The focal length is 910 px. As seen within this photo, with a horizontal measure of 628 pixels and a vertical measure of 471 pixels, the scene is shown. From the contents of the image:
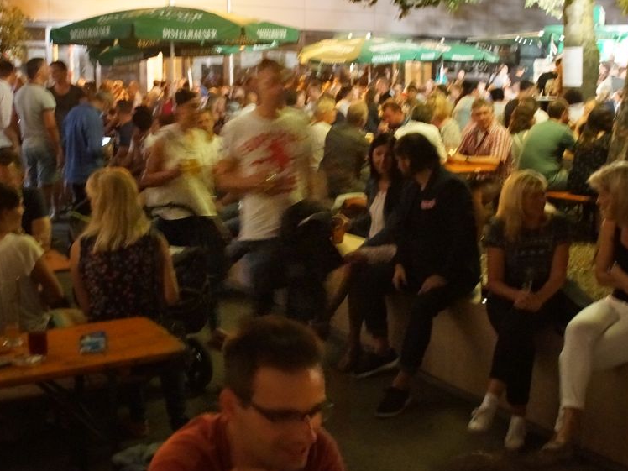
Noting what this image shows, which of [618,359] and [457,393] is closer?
[618,359]

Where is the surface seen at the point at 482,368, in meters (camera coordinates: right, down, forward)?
(1.01, 0.80, 5.48)

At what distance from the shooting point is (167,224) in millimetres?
6810

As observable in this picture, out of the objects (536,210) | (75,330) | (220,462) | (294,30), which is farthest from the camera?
(294,30)

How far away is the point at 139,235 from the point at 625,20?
89.5ft

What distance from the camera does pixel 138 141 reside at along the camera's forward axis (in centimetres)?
990

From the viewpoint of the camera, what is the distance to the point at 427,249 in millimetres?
5564

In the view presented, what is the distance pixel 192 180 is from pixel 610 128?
14.7ft

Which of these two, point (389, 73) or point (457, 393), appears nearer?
point (457, 393)

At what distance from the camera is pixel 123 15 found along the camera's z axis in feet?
36.7

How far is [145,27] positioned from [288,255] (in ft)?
20.3

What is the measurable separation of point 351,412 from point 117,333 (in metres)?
1.71

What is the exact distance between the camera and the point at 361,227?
7876 mm

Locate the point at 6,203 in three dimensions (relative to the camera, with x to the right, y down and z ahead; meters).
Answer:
(-1.57, -0.16, 4.64)

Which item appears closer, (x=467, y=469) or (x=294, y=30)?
(x=467, y=469)

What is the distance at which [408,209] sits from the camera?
5663 mm

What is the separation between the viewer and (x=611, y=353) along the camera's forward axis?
444 centimetres

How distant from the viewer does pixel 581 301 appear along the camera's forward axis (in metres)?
5.07

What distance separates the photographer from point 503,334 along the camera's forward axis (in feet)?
16.3

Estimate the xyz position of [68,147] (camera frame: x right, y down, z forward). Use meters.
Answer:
(-2.72, -0.98, 10.09)

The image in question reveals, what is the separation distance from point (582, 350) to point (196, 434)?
2.95 metres

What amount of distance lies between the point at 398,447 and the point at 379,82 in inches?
560

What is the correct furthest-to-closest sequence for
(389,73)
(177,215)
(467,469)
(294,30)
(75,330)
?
1. (389,73)
2. (294,30)
3. (177,215)
4. (75,330)
5. (467,469)
